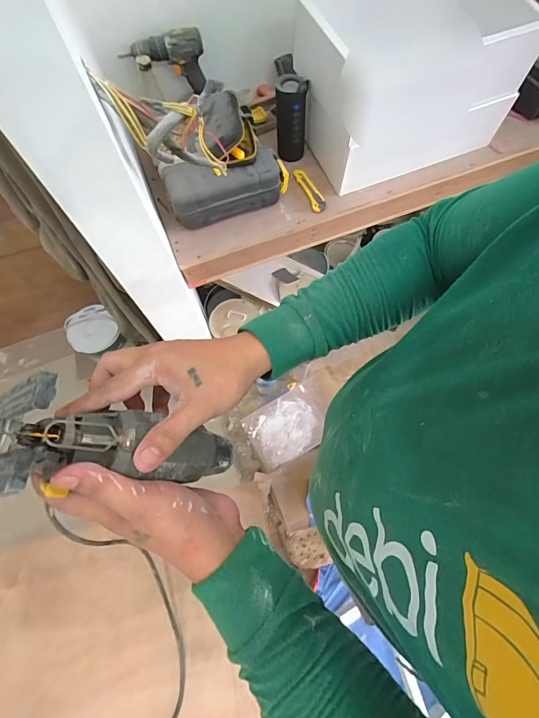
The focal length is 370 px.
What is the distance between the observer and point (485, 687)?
0.593 feet

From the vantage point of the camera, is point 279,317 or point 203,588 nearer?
point 203,588

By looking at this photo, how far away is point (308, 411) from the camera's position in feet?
4.285

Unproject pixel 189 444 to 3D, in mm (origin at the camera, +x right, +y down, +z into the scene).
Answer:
(-65, 69, 331)

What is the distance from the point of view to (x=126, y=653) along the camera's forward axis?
69.9cm

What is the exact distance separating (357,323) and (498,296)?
0.143 metres

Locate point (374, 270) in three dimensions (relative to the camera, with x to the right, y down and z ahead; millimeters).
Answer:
(108, -93, 364)

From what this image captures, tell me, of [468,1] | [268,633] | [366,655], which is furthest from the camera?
[468,1]

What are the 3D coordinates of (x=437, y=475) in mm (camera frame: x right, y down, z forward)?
(113, 75, 249)

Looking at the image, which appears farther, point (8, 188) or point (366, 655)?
point (8, 188)

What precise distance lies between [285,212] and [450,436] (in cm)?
76.1

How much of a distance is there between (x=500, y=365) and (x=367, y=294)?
160 mm

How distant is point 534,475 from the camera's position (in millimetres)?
190

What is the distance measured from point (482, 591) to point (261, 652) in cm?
17.1

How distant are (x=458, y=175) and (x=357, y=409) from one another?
0.863m

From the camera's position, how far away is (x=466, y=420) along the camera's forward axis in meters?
0.240

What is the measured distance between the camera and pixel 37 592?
0.726 metres

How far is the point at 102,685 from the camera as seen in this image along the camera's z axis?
0.683 metres

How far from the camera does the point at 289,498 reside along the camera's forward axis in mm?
1435

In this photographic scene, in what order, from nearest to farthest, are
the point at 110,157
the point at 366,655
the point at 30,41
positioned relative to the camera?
1. the point at 366,655
2. the point at 30,41
3. the point at 110,157

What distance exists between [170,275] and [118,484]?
56.5 centimetres

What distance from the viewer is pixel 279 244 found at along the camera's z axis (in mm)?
902

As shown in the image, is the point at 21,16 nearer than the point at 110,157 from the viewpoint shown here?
Yes
